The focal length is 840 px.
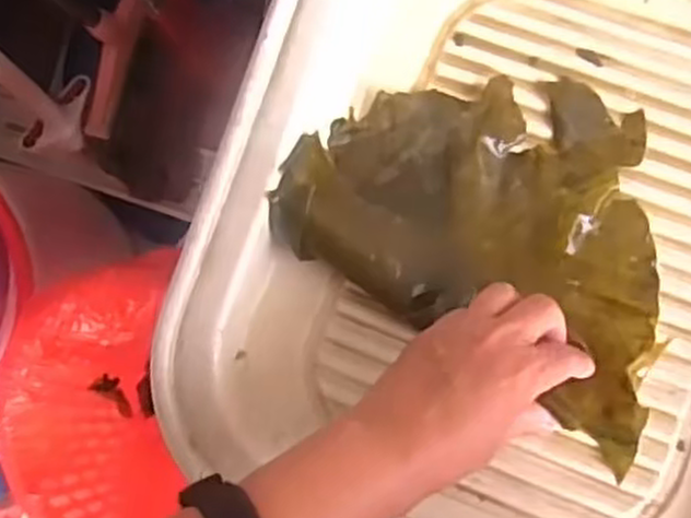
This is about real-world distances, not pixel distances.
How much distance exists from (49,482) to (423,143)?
51.7 cm

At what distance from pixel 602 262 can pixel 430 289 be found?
10.5cm

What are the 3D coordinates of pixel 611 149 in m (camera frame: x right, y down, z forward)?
(0.161, -0.067, 0.512)

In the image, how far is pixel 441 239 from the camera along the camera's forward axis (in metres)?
0.51

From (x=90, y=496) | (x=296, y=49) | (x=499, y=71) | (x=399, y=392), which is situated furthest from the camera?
(x=90, y=496)

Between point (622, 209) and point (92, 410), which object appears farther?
point (92, 410)

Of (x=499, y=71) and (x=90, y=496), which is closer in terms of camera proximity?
(x=499, y=71)

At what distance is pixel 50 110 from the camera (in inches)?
45.97

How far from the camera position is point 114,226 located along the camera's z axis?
1276 millimetres

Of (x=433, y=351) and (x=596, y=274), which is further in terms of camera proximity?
(x=596, y=274)

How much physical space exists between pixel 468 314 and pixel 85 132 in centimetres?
84.8

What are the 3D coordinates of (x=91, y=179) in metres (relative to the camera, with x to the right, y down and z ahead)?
(-0.375, -0.117, 1.239)

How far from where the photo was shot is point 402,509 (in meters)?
0.40

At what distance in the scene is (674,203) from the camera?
51.3 centimetres

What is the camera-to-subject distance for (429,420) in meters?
0.40

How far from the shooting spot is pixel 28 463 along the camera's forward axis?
2.605 ft

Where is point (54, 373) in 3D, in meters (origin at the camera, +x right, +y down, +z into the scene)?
(-0.293, 0.115, 0.845)

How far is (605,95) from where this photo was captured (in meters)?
0.53

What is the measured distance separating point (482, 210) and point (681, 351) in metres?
0.14

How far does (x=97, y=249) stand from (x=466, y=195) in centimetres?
88.2

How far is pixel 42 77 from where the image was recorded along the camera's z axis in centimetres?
133.2

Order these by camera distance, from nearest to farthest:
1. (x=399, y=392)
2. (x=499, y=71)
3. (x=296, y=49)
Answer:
(x=399, y=392)
(x=296, y=49)
(x=499, y=71)

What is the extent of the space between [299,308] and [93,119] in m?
0.75
